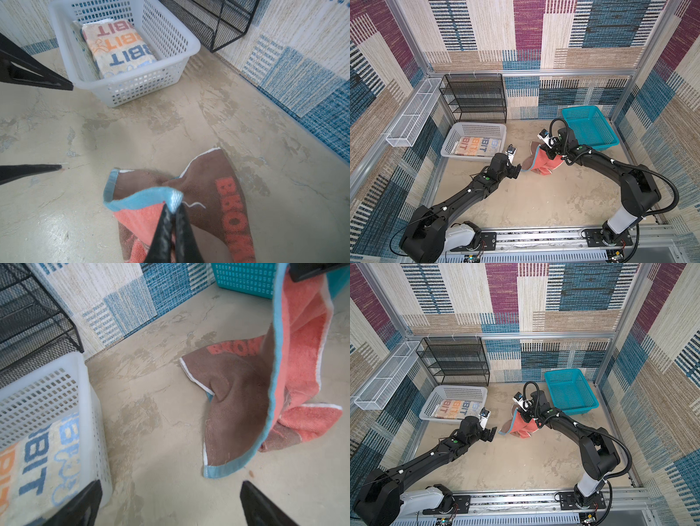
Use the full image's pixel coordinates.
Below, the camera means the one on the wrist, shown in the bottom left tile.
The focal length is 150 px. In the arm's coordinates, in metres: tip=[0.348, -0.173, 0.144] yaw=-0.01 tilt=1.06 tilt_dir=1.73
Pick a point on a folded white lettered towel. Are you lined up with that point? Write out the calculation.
Folded white lettered towel: pixel (32, 462)
Spot straight below the gripper: (197, 483)
Offset right in the image ≈ -0.244 m
Offset up in the image ≈ 0.029 m
Image right, in the arm's axes = (cos(yaw), sin(yaw)) = (cos(-0.01), sin(-0.01)) = (1.000, -0.010)
Image up, in the arm's axes = (-sin(yaw), cos(yaw)) = (0.010, 1.000)
Move = offset right * image right + offset up * image up = -0.244 * (1.000, -0.010) + 0.029 * (0.010, 1.000) = (-0.244, 0.031) m
New position = tip + move = (0.348, -0.173) + (-0.244, 0.031) = (0.104, -0.142) m
Distance to move = sqrt((-0.244)^2 + 0.031^2) = 0.246 m
Lined up (within 0.02 m)? 0.246 >= 0.02, so no
